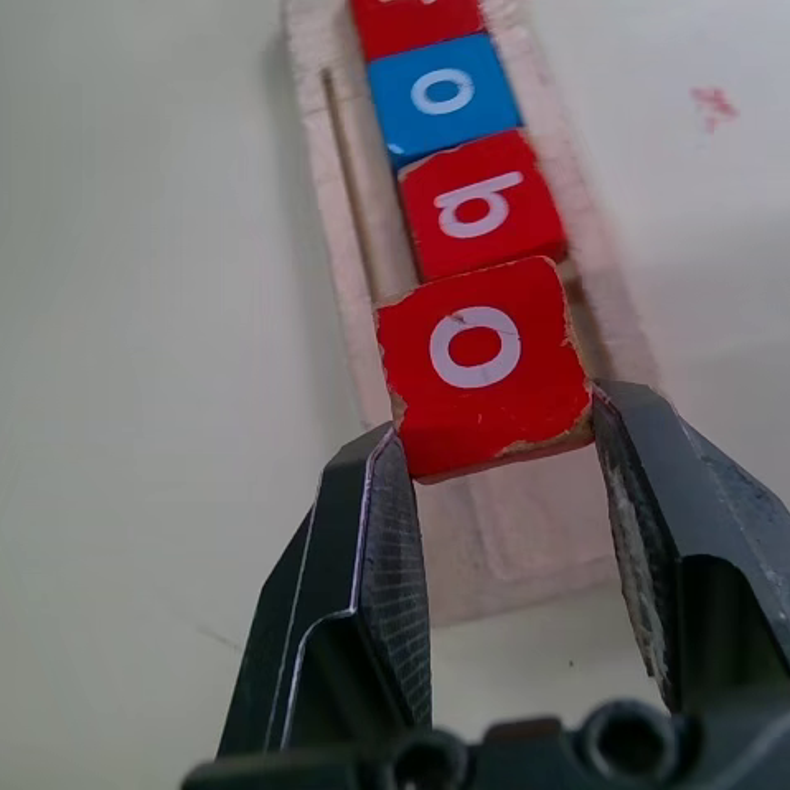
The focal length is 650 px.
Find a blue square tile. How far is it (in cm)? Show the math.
Pixel: (441, 96)
Edge pixels: (378, 116), (504, 75)
Apparent span = √((504 − 378)² + (116 − 75)²) = 133 px
True span ≈ 3.1 cm
Distance = focal length × true span ÷ apparent span = 650 × 3.1 ÷ 133 = 15.2 cm
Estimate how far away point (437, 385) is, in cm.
10.1
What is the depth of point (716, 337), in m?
0.135
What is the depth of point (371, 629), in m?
0.064
